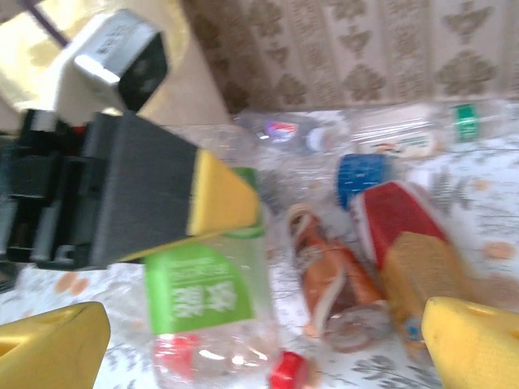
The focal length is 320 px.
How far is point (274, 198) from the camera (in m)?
0.433
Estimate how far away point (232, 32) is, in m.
0.574
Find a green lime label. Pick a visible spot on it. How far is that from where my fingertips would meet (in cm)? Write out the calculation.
Where the fingertips would meet: at (265, 314), depth ~ 9.3 cm
Green lime label: at (197, 289), depth ~ 13.6 cm
Ahead = object depth - fingertip depth = 13.6 - 9.3 = 4.3 cm
Right of the fingertips ~ -2.9 cm
Down from the fingertips ~ 0.6 cm
Distance = sqrt(ahead**2 + right**2 + down**2) = sqrt(4.3**2 + (-2.9)**2 + 0.6**2) = 5.2 cm
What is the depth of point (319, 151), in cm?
43.8
